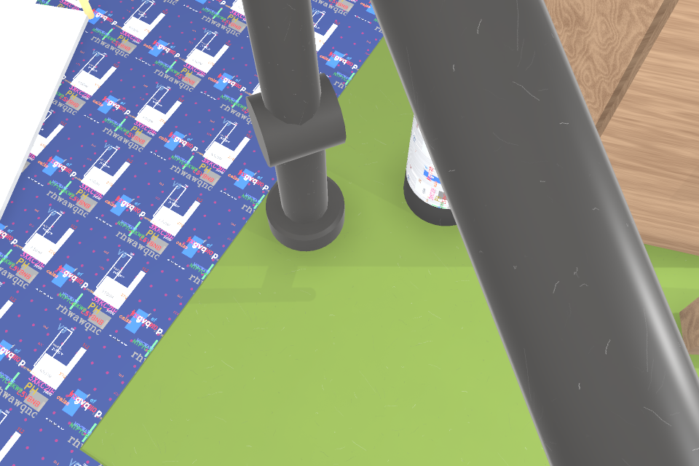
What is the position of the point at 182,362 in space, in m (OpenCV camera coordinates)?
(-0.164, 0.128, 0.726)

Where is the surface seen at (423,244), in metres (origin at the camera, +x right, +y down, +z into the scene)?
(0.078, 0.012, 0.781)

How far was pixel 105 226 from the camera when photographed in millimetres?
1469

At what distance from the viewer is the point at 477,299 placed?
2.477 feet

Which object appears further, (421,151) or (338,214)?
(338,214)

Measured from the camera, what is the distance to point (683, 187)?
26.43 inches

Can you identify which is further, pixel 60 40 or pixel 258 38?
pixel 60 40

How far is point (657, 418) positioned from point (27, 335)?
136.9cm

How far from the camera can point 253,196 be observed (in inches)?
58.97

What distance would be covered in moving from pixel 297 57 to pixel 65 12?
135.2cm

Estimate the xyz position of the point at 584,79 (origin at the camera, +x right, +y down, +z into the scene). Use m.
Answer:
(0.201, -0.132, 0.633)

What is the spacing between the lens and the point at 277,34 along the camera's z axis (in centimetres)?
51.5

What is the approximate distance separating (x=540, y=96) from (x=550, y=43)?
18 millimetres

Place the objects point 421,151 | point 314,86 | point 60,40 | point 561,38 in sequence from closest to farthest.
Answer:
point 314,86 → point 561,38 → point 421,151 → point 60,40

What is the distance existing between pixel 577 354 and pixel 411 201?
0.591m

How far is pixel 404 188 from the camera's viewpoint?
797 millimetres

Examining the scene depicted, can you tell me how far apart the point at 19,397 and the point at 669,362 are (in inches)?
52.76

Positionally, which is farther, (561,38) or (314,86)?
(561,38)

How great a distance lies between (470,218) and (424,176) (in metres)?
0.511

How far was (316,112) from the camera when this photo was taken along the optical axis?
59.7 centimetres

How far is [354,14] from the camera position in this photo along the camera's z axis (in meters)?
1.701

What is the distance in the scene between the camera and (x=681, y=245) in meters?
0.764

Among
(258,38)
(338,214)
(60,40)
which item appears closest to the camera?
(258,38)
